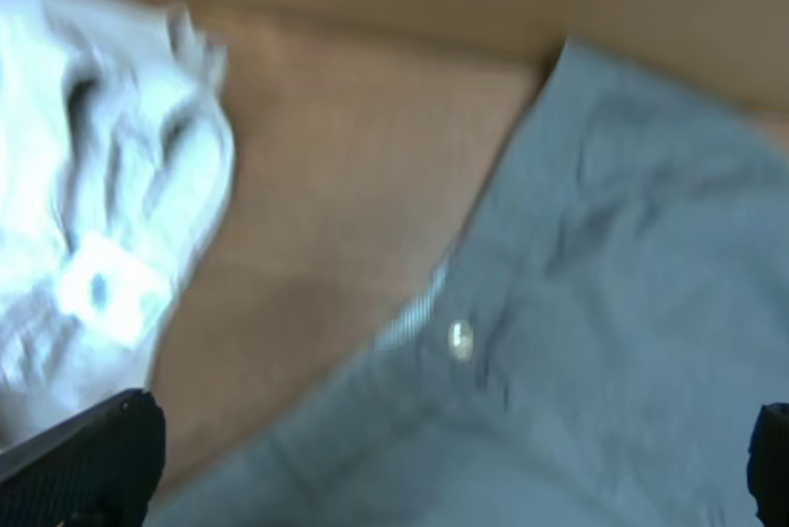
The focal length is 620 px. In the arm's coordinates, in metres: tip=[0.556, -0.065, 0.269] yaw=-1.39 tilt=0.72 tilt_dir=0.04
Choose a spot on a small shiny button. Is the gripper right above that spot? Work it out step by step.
Small shiny button: at (459, 337)
Where the gripper would land: (400, 383)
Gap right in the image ≈ 0.034 m
Gap up in the image ≈ 0.026 m
Image right, in the arm's axes = (cos(yaw), sin(yaw)) = (cos(-1.39), sin(-1.39)) = (0.180, -0.984)
Image up, in the arm's axes = (-sin(yaw), cos(yaw)) = (0.984, 0.180)
Move = gap right × image right + gap up × image up = 0.034 × (0.180, -0.984) + 0.026 × (0.984, 0.180) = (0.032, -0.029) m
Target = tip + move = (0.556, -0.065) + (0.032, -0.029) = (0.588, -0.094) m
Length of the move = √(0.032² + (-0.029)²) = 0.043 m
Lined up (within 0.02 m)? 0.043 ≥ 0.02, so no
